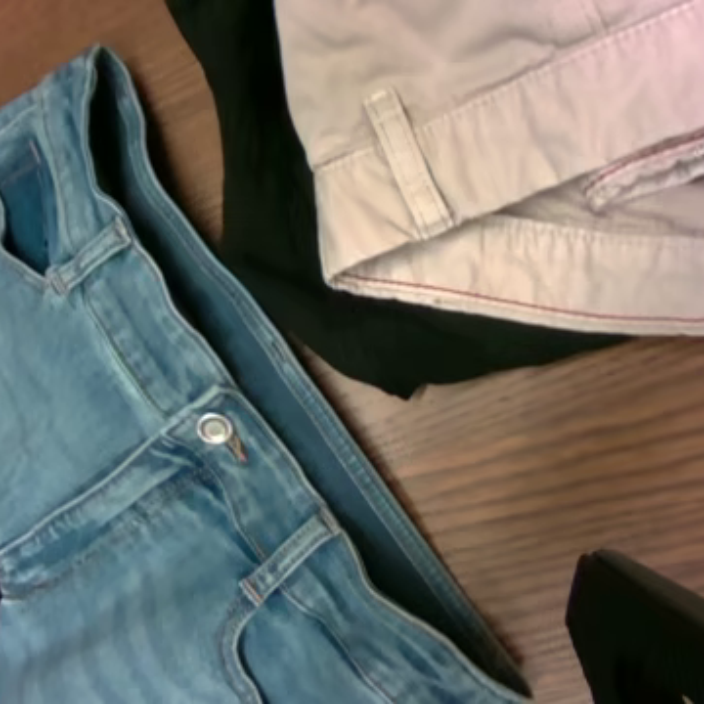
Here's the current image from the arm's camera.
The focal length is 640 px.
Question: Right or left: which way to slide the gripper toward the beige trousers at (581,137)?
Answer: Right, as far as I can tell.

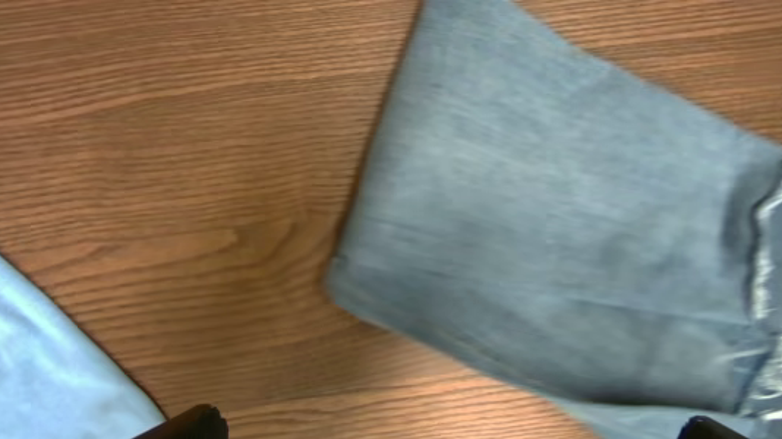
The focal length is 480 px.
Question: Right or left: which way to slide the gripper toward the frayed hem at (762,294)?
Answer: Right, as far as I can tell.

